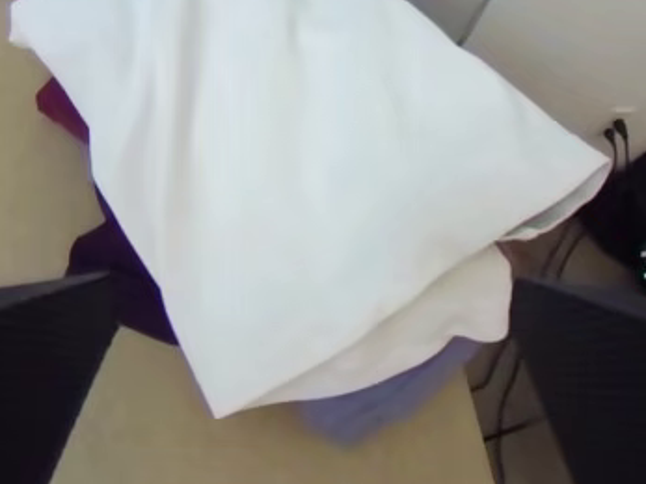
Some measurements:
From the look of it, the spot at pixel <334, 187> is 11.9 inches from the camera.
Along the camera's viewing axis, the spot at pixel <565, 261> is 62.8 inches out.
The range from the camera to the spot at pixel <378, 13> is 13.0 inches.
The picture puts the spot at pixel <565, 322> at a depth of 3.6 inches.
